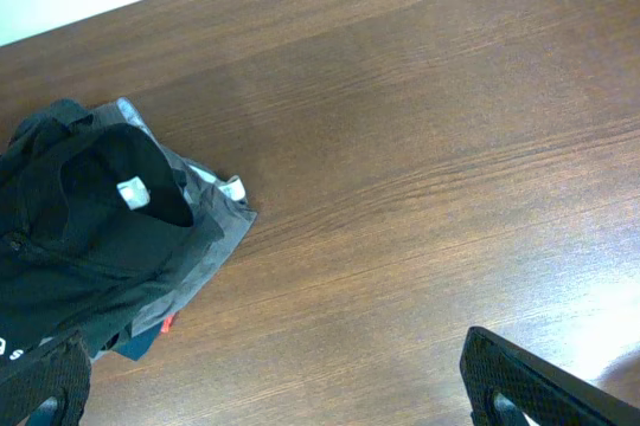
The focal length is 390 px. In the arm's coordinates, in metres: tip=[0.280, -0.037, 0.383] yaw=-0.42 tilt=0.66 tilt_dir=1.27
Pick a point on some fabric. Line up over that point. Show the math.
Fabric: at (59, 260)
Spot straight below the gripper: (305, 304)
Gap right in the image ≈ -0.217 m
Gap up in the image ≈ 0.040 m
Image right, in the arm's axes = (cos(yaw), sin(yaw)) = (cos(-0.42), sin(-0.42)) = (0.913, -0.408)
Image up, in the arm's axes = (-sin(yaw), cos(yaw)) = (0.408, 0.913)
Move = gap right × image right + gap up × image up = -0.217 × (0.913, -0.408) + 0.040 × (0.408, 0.913) = (-0.182, 0.125) m
New position = tip + move = (0.280, -0.037) + (-0.182, 0.125) = (0.098, 0.088) m
Distance to move = √((-0.182)² + 0.125²) = 0.221 m
Lined up before the move (within 0.02 m)? 0.221 ≥ 0.02, so no
